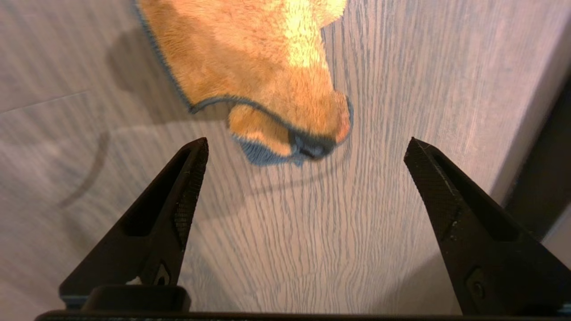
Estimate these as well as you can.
[INFO] the spot at pixel (318, 272) observed depth: 37.5 cm
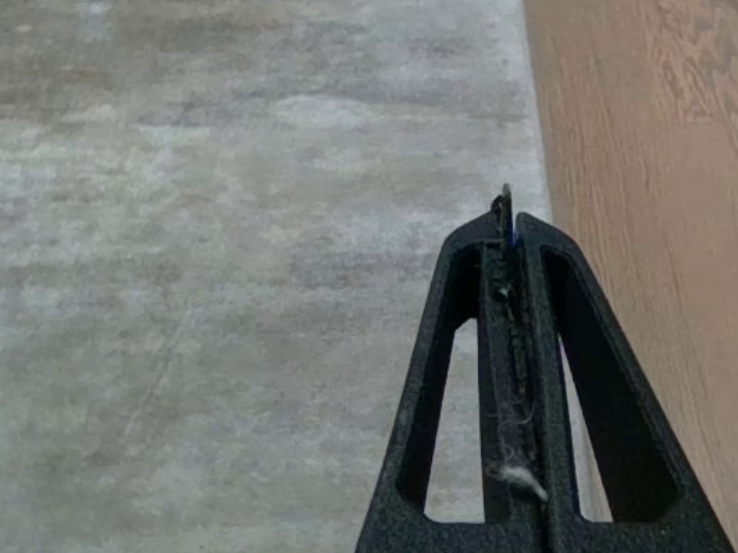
[INFO] the spot at pixel (332, 218) observed depth: 114.8 cm
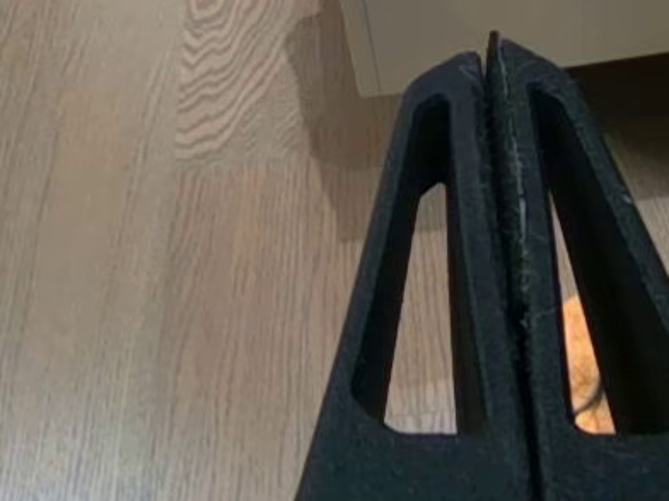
[INFO] the spot at pixel (209, 154) observed depth: 110.3 cm
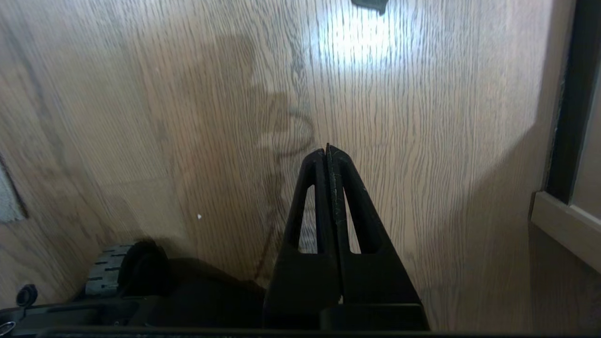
[INFO] the spot at pixel (81, 260) observed depth: 57.1 cm
